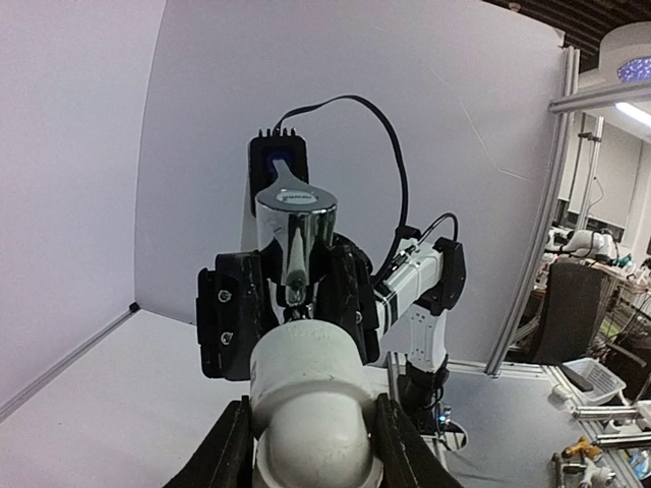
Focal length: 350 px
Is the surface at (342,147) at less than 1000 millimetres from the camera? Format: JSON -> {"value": true}
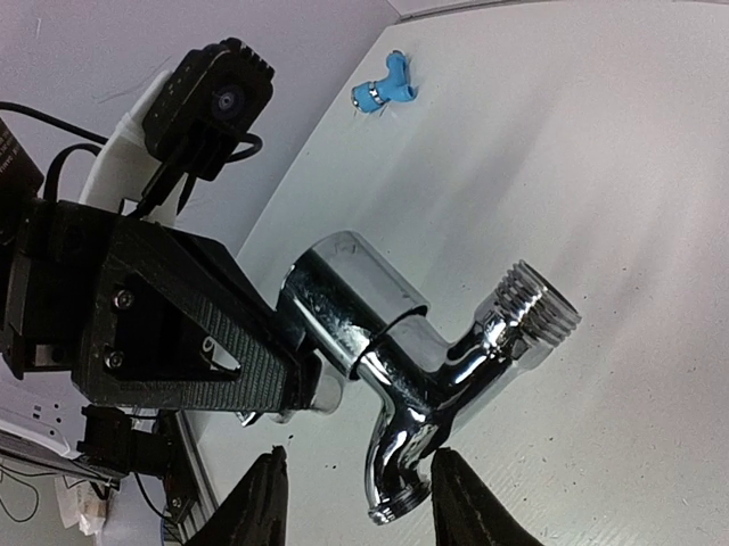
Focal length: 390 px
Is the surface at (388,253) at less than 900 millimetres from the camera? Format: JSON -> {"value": true}
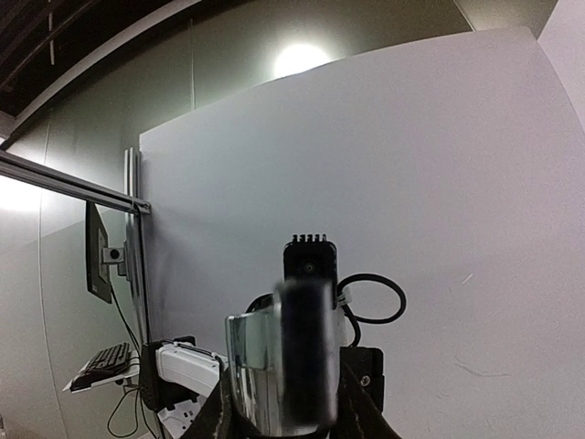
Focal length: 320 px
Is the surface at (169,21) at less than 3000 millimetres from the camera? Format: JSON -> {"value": true}
